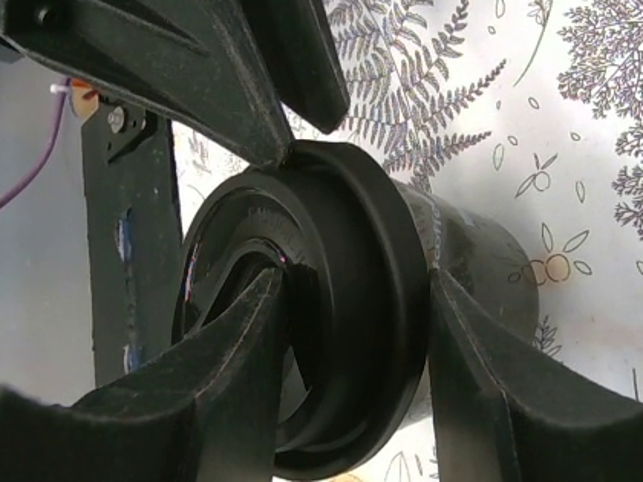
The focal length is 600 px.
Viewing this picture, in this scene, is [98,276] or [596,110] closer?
[596,110]

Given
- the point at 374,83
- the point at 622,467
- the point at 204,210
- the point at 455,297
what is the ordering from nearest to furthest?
the point at 622,467, the point at 455,297, the point at 204,210, the point at 374,83

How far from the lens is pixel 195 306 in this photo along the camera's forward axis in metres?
0.175

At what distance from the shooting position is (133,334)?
1.383 ft

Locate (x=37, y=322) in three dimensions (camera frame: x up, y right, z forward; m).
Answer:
(-0.071, -0.251, 0.555)

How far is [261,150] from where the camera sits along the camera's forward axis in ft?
0.519

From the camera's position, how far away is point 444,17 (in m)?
0.247

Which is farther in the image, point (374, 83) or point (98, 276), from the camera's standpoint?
point (98, 276)

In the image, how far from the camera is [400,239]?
0.442 ft

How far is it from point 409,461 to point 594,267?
4.36 inches

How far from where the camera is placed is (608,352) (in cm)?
19.1

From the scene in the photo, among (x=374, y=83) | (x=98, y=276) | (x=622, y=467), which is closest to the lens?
(x=622, y=467)

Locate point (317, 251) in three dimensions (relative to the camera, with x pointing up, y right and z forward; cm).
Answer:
(-0.2, -0.1, 13.3)

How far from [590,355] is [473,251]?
5.9 cm

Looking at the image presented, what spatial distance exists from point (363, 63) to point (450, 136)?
0.065 m

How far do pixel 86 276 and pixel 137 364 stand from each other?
0.353 ft

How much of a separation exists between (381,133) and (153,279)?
0.690 ft

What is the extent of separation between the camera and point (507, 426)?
0.207 feet

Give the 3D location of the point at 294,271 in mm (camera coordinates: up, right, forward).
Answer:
(-7, -6, 142)

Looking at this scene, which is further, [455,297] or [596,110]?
[596,110]

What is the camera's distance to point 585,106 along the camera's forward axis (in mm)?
200

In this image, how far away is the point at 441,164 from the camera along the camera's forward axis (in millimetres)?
244

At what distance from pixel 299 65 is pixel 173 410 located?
129 mm
